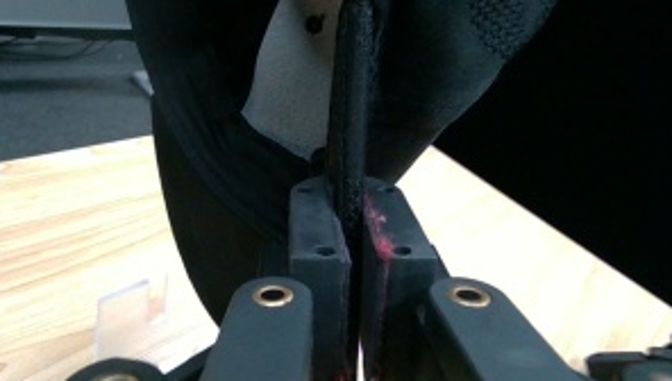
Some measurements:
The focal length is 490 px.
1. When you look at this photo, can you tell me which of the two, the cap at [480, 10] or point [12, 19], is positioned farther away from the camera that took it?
That would be point [12, 19].
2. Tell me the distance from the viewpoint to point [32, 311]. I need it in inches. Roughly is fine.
Maybe 11 in.
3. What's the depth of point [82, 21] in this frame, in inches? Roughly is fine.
Approximately 64 in.
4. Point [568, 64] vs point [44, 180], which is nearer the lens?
Going with point [44, 180].
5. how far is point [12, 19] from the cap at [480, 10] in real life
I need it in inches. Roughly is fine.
Around 71 in.
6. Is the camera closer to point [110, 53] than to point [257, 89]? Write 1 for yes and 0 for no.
0
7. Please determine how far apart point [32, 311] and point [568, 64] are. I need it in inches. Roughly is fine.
35 in or so.
